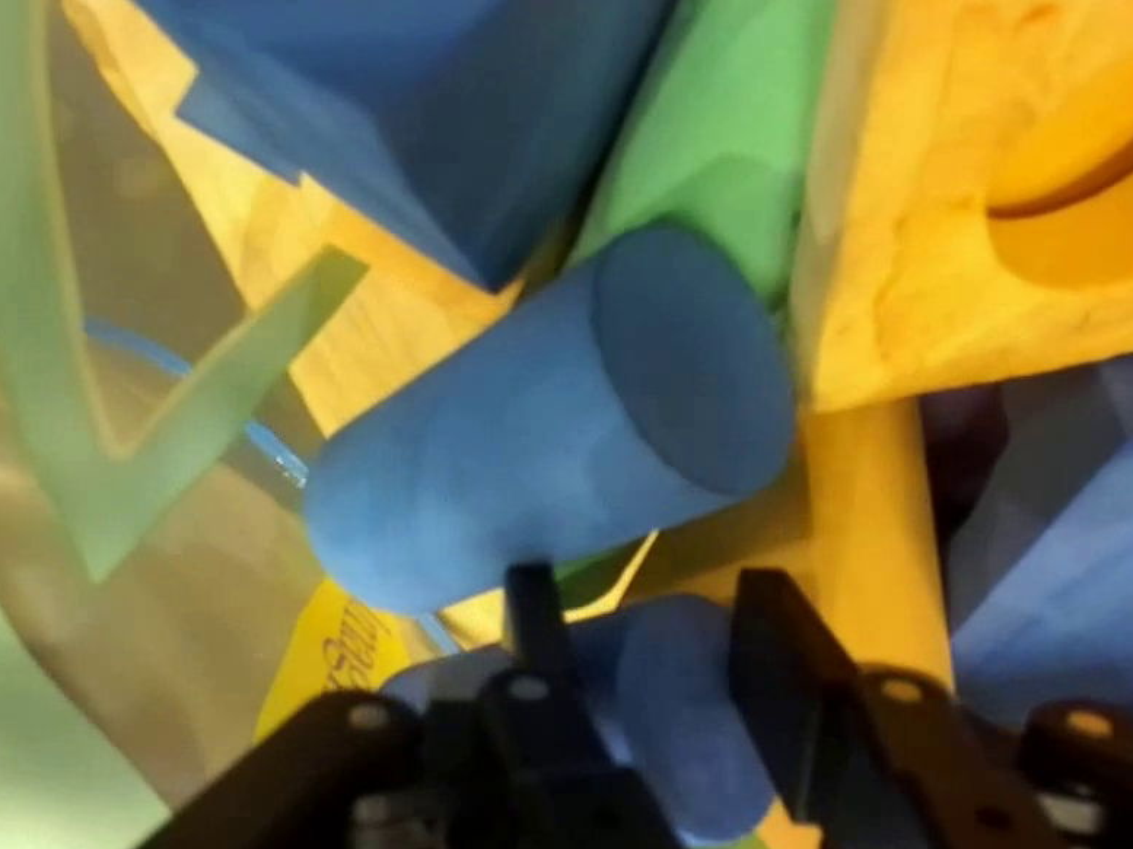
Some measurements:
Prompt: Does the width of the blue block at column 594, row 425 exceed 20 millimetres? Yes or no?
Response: Yes.

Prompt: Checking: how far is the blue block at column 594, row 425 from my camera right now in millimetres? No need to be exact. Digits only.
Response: 138

